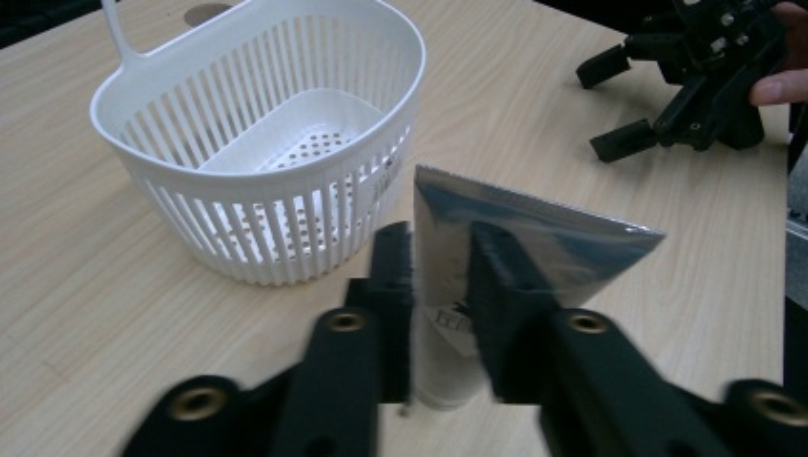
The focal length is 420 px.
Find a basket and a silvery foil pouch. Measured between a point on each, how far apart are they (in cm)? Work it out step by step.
Basket: pixel (254, 119), depth ≈ 26.5 cm
Silvery foil pouch: pixel (584, 246), depth ≈ 9.6 cm
Gap across the image ≈ 15.7 cm
Depth gap = 26.5 - 9.6 = 16.9 cm
Straight-line distance = √(gap across the image² + depth gap²) = √(15.7² + 16.9²) = 23.1 cm
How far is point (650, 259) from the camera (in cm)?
27.2
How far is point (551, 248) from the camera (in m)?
0.090
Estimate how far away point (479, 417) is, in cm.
20.6
